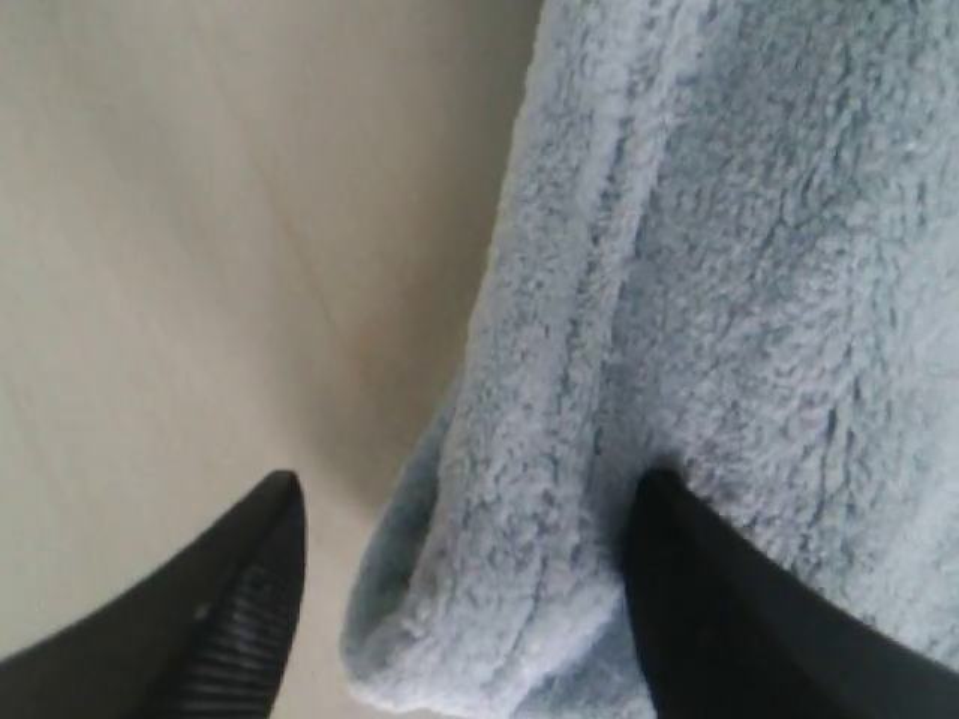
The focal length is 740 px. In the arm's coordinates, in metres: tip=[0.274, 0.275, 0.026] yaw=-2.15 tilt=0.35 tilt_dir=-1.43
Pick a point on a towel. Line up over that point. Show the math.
Towel: pixel (721, 288)
Going straight down, the gripper lands at: (473, 524)
Error right in the picture ≈ 0.035 m
Error up in the picture ≈ 0.040 m
Picture right, in the arm's axes = (cos(yaw), sin(yaw)) = (cos(-2.15), sin(-2.15)) = (-0.547, -0.837)
Picture up, in the arm's axes = (-sin(yaw), cos(yaw)) = (0.837, -0.547)
Move = error right × picture right + error up × picture up = 0.035 × (-0.547, -0.837) + 0.040 × (0.837, -0.547) = (0.014, -0.051) m
Goal = tip + move = (0.274, 0.275) + (0.014, -0.051) = (0.288, 0.224) m
Length of the move = √(0.014² + (-0.051)²) = 0.053 m
Lined up to begin with (within 0.02 m)? 0.053 ≥ 0.02, so no
